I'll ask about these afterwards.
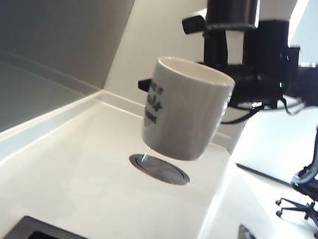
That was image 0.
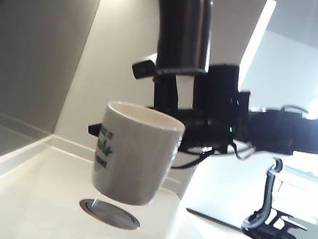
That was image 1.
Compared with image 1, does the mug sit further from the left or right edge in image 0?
left
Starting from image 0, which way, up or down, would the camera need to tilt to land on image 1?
up
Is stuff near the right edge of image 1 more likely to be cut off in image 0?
yes
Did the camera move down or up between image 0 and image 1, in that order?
up
